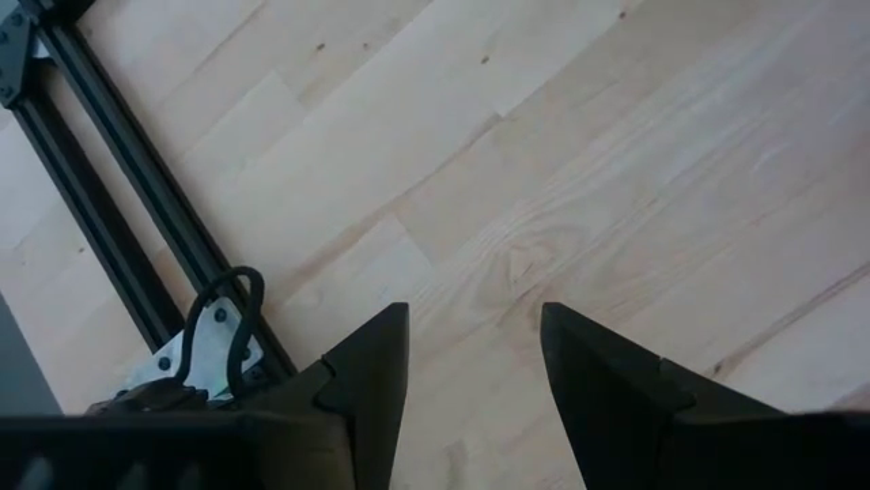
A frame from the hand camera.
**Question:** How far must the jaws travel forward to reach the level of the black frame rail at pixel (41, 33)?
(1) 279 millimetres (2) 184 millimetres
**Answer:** 1

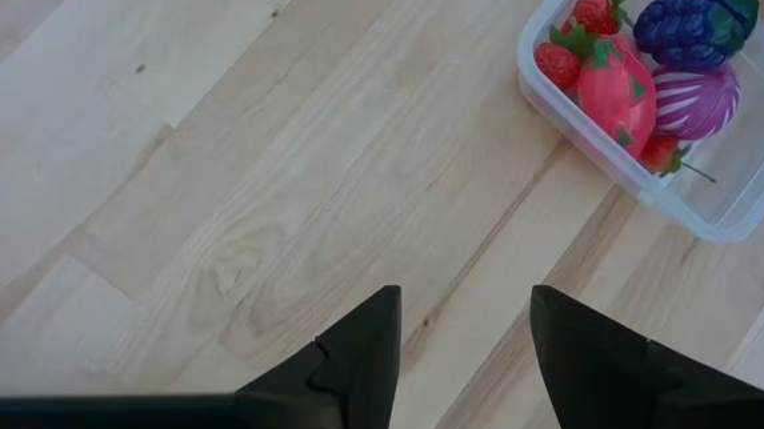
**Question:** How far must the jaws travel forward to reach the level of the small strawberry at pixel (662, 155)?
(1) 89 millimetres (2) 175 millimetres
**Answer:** 2

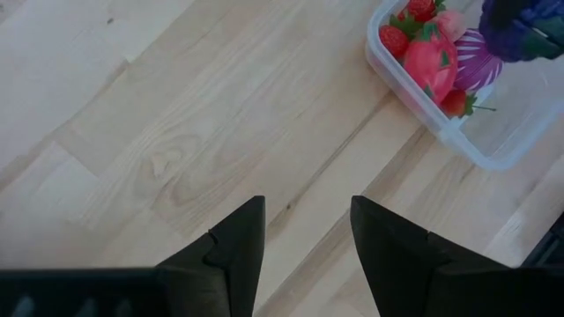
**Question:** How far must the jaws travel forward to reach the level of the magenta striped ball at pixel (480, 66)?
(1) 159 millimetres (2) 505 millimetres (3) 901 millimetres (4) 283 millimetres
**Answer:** 1

